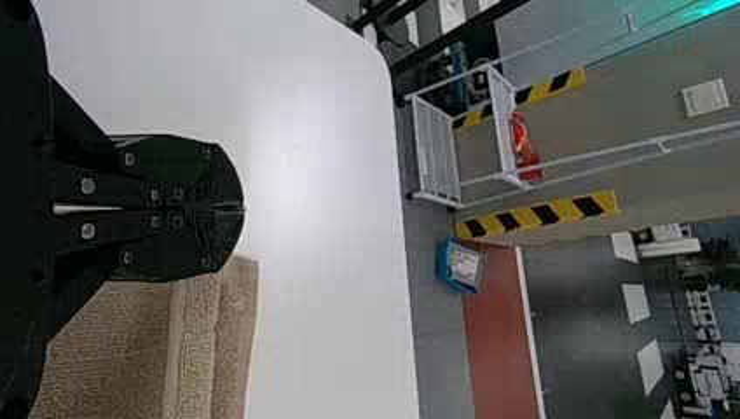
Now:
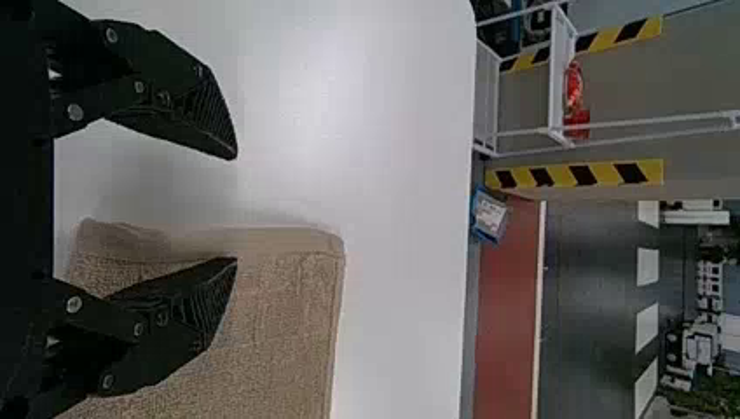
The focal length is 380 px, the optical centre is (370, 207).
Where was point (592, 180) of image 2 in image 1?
[555, 218]
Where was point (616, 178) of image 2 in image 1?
[577, 213]
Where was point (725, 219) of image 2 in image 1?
[696, 246]
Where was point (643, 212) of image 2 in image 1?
[618, 248]
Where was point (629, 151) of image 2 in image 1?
[581, 185]
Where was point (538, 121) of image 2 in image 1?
[493, 167]
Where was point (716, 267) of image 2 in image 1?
[703, 296]
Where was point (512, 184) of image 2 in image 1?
[481, 232]
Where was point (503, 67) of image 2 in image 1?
[455, 125]
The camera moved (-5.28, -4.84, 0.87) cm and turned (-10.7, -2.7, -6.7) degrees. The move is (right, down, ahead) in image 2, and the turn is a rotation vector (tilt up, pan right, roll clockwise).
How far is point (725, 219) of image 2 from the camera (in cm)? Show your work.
Match in image 1: (696, 246)
Lens distortion: small
Without the rotation = (696, 246) rotated by (10.7, 2.7, 6.7) degrees = (721, 215)
Parallax in x = 721 - 725 = -4 px, too small to triangulate
Depth by eye ~ 672.7 cm
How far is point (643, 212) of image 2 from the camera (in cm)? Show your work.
Match in image 1: (618, 248)
Lens distortion: small
Without the rotation = (618, 248) rotated by (10.7, 2.7, 6.7) degrees = (639, 208)
Parallax in x = 639 - 643 = -4 px, too small to triangulate
Depth by eye ~ 572.1 cm
